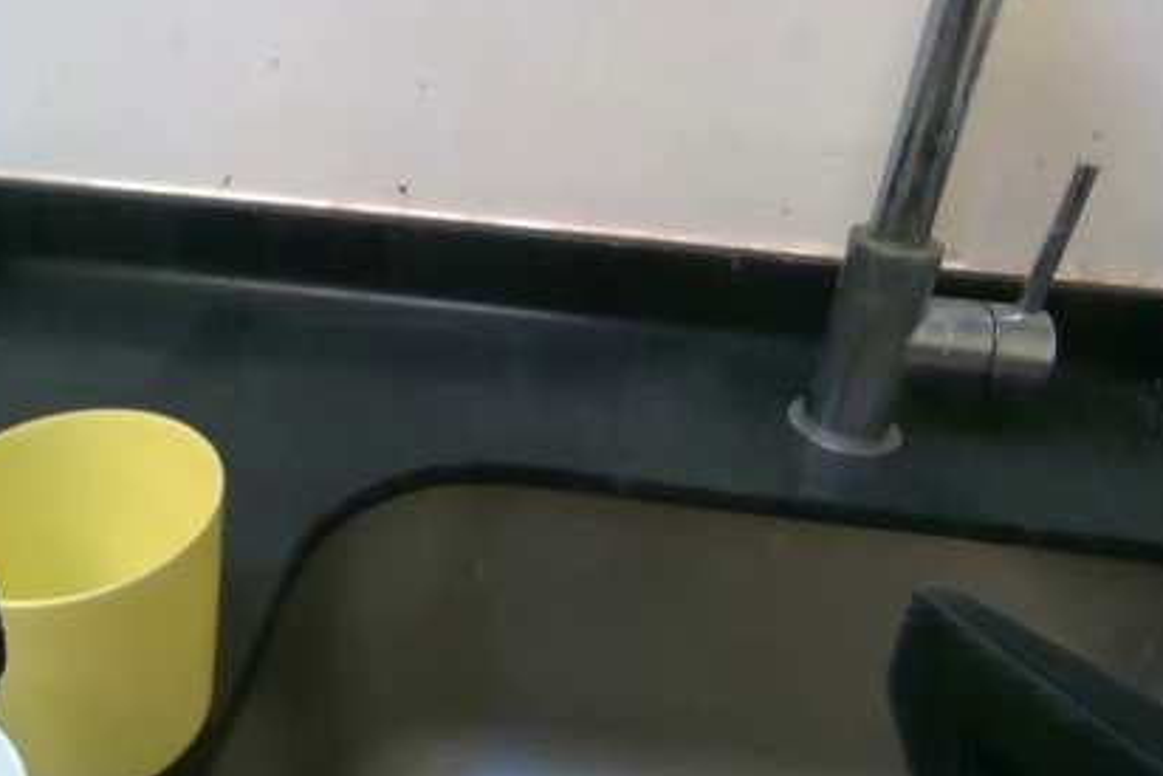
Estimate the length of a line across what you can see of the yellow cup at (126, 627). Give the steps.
Physical span ≈ 9.7 cm
Edges: (21, 427), (187, 742)
Span in the image = √((187 − 21)² + (742 − 427)²) = 356 px
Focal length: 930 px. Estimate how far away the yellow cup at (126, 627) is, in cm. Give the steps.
Depth = focal length × physical span ÷ span in the image = 930 × 9.7 ÷ 356 = 25.3 cm
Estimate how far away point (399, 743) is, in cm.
31.2
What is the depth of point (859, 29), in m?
0.437
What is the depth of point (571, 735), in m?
0.320
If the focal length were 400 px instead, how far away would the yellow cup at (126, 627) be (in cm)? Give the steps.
Depth = focal length × physical span ÷ span in the image = 400 × 9.7 ÷ 356 = 10.9 cm
